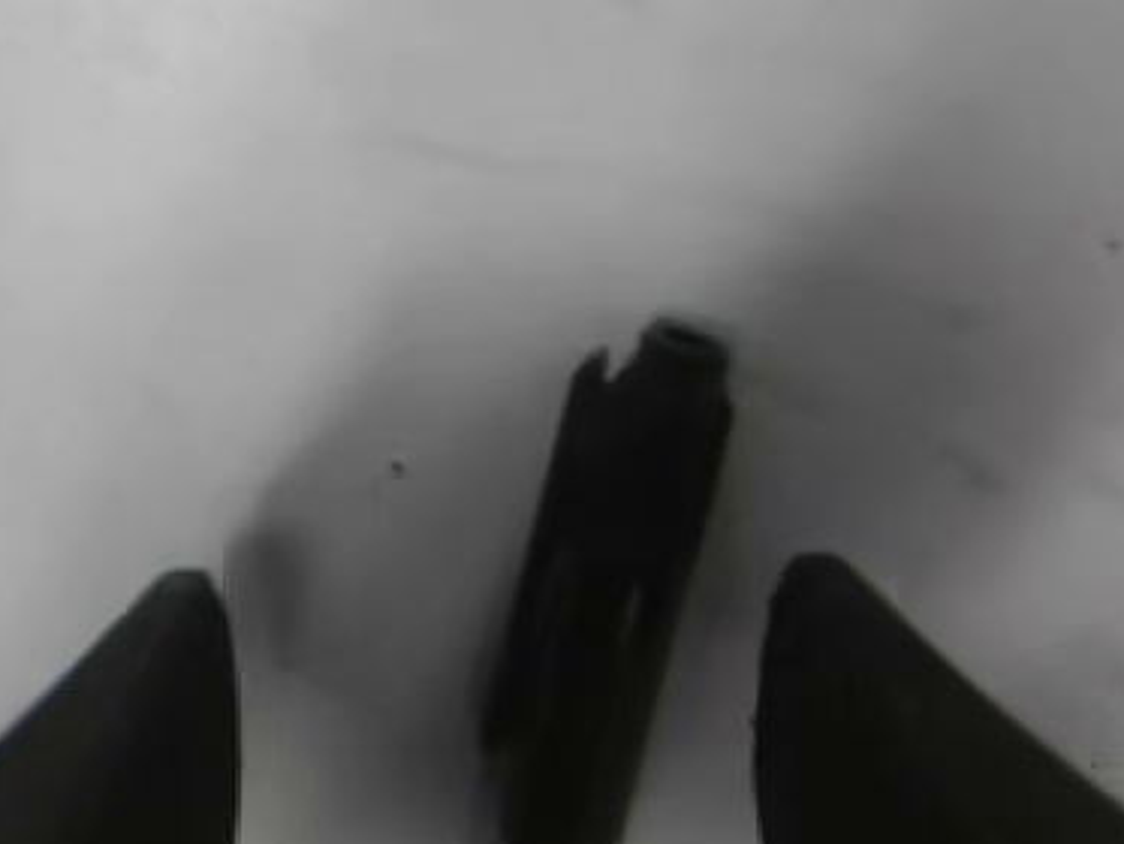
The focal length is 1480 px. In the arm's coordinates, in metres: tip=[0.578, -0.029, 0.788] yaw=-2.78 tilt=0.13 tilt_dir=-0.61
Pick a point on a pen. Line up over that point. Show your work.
Pen: pixel (586, 733)
Going straight down, the gripper lands at: (501, 689)
Offset right in the image ≈ 0.007 m
Offset up in the image ≈ -0.001 m
Image right, in the arm's axes = (cos(yaw), sin(yaw)) = (cos(-2.78), sin(-2.78)) = (-0.935, -0.354)
Image up, in the arm's axes = (-sin(yaw), cos(yaw)) = (0.354, -0.935)
Move = offset right * image right + offset up * image up = 0.007 * (-0.935, -0.354) + (-0.001) * (0.354, -0.935) = (-0.007, -0.002) m
New position = tip + move = (0.578, -0.029) + (-0.007, -0.002) = (0.571, -0.031) m
Distance to move = sqrt((-0.007)^2 + (-0.002)^2) = 0.007 m
Lined up before moving (within 0.02 m)? 0.007 < 0.02, so yes
